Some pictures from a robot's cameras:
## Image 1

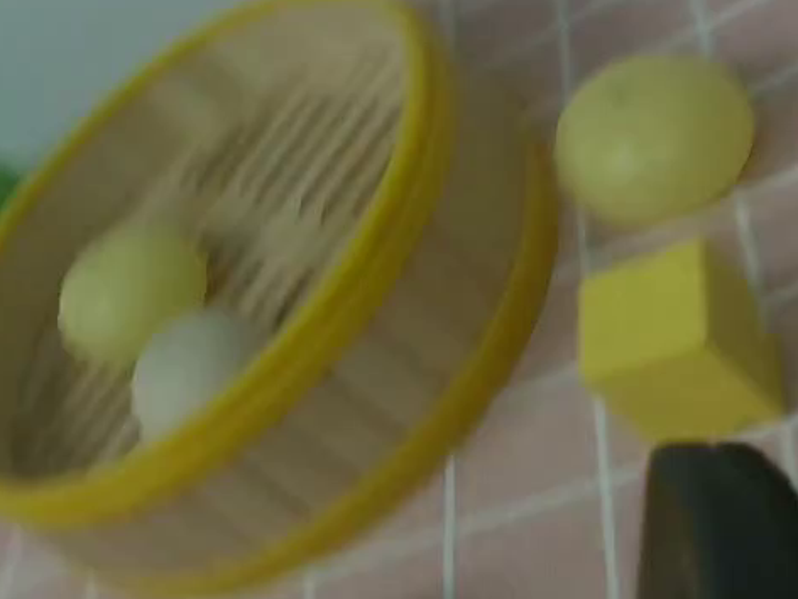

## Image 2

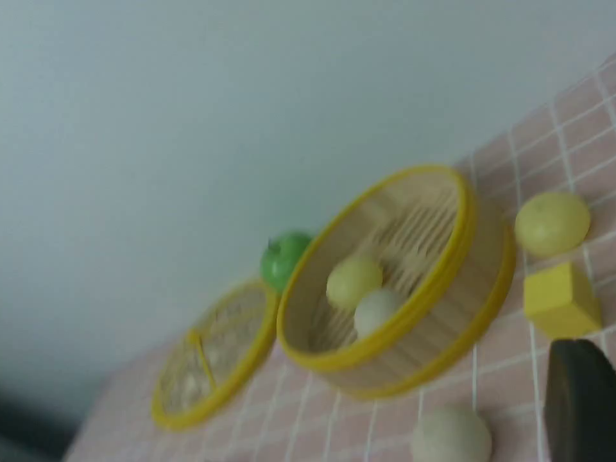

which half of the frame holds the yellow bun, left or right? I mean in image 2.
Right
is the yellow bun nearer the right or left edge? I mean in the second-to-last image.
Right
